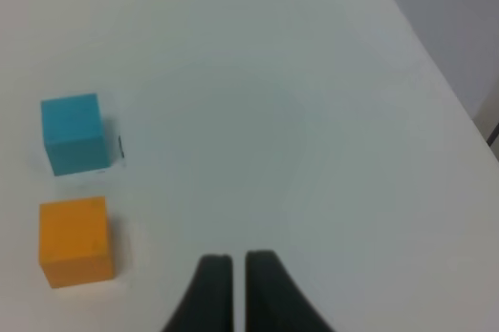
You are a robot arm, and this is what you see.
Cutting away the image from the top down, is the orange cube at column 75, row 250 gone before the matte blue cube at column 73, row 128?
no

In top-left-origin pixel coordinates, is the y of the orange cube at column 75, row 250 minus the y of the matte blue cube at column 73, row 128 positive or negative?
positive

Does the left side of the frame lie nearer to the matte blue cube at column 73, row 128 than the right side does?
yes

